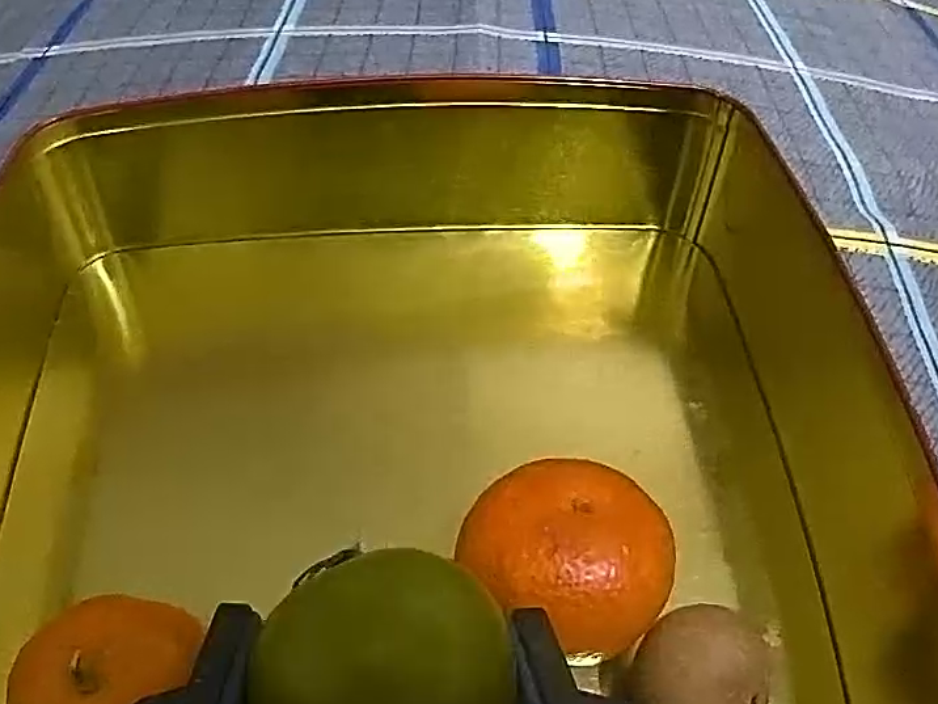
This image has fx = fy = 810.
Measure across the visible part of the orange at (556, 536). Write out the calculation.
Actual size ≈ 3.7 cm
Opposite edges: (487, 488), (662, 609)
Apparent size = √((662 - 487)² + (609 - 488)²) = 213 px
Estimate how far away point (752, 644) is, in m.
0.12
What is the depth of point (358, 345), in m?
0.19
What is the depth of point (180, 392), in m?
0.18
